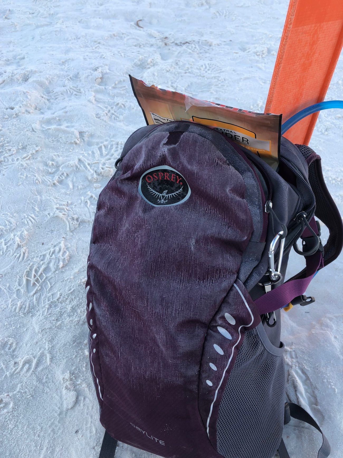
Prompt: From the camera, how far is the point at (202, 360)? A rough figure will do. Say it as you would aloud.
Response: fifty-six centimetres

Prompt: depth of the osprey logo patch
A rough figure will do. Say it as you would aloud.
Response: sixty-one centimetres

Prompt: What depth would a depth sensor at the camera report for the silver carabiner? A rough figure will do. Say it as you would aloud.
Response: fifty-nine centimetres

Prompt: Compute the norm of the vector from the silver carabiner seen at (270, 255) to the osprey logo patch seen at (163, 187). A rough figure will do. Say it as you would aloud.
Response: fifteen centimetres

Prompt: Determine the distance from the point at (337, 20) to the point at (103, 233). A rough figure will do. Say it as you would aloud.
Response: forty-five centimetres

